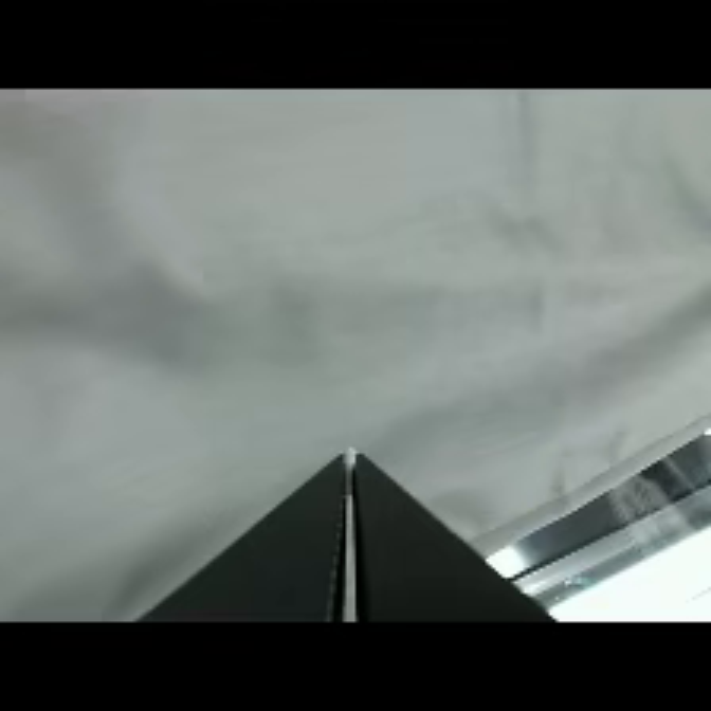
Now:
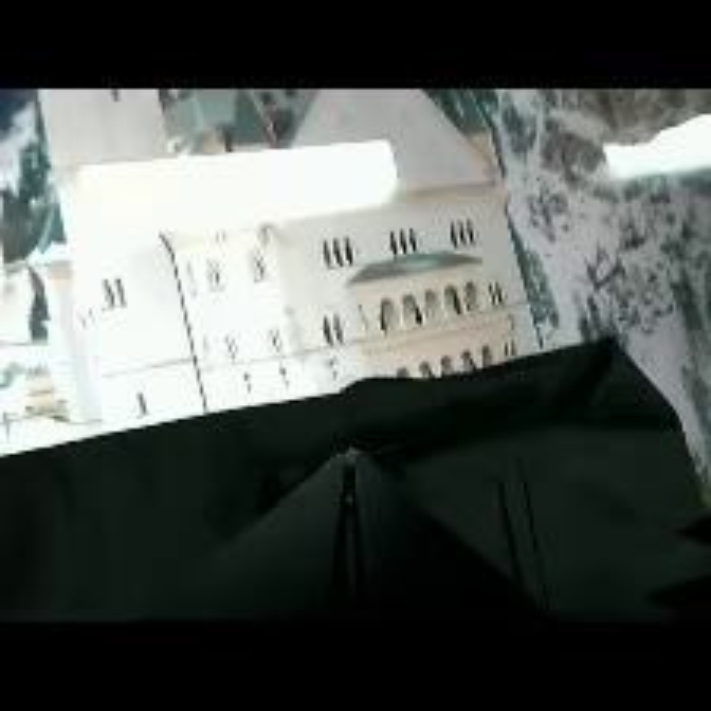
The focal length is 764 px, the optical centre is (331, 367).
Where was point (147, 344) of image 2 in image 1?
out of view
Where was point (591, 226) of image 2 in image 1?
out of view
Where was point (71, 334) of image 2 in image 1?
out of view
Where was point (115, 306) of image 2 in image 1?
out of view
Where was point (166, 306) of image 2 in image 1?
out of view
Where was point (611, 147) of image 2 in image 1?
out of view
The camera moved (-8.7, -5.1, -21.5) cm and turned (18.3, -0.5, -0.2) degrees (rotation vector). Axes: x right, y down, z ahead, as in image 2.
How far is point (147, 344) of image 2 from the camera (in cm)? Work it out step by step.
Match in image 1: out of view, so can't triangulate
Depth ≈ 44.4 cm
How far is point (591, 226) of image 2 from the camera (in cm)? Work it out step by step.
Match in image 1: out of view, so can't triangulate
Depth ≈ 56.9 cm
